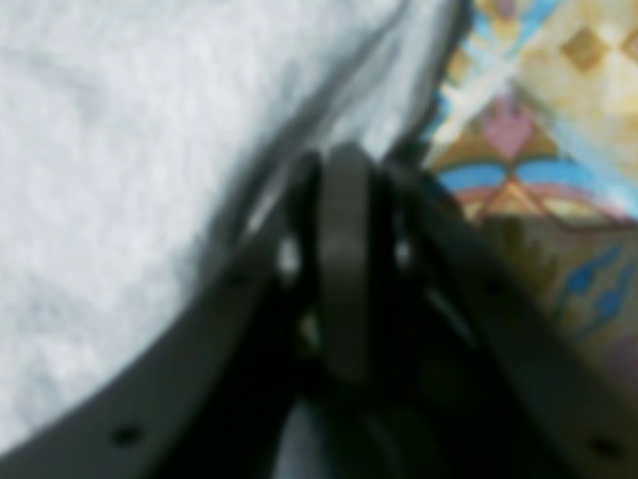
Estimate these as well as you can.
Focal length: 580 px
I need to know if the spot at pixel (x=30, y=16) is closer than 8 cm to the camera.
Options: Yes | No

No

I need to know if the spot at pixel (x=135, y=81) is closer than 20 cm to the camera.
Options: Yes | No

Yes

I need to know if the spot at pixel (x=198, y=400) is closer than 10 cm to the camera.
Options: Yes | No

Yes

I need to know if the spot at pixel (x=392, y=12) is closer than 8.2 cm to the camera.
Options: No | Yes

No

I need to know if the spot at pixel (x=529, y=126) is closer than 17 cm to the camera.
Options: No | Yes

Yes

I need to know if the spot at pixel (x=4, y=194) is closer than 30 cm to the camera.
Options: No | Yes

Yes

